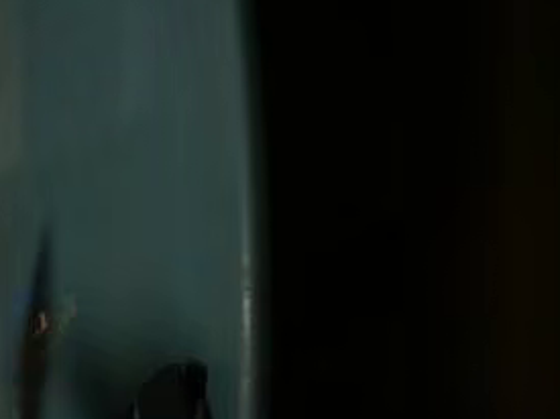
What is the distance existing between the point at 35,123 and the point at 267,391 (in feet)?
0.404

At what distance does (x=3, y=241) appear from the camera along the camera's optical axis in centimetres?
19.1

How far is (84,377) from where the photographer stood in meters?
0.154

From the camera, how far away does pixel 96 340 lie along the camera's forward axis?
151mm

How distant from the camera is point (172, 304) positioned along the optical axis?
0.124 m

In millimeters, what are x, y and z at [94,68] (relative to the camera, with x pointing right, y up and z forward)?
(-35, 26, 152)

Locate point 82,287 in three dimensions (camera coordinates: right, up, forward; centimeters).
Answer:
(-3.9, -1.5, 15.8)

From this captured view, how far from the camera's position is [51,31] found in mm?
167

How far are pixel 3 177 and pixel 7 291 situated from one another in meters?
0.028

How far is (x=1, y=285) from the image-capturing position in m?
0.191

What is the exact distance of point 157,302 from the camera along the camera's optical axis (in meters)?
0.129

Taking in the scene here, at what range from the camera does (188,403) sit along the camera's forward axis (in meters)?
0.089

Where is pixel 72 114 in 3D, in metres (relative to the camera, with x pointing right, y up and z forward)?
(-0.042, 0.019, 0.161)

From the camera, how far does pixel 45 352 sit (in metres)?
0.170
